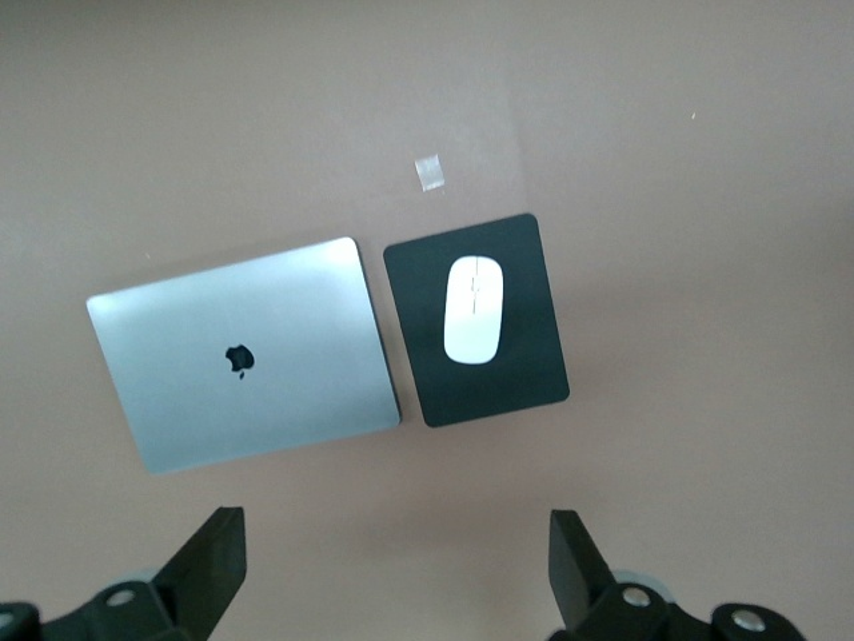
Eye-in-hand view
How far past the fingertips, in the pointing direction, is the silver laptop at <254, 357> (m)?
0.397 m.
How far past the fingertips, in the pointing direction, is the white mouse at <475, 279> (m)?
0.379 m.
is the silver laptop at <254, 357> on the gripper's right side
No.
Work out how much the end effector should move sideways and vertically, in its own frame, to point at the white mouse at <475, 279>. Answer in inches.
Right: 2.2 in; up: 3.0 in.
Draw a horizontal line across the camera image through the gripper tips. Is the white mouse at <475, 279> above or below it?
Above.
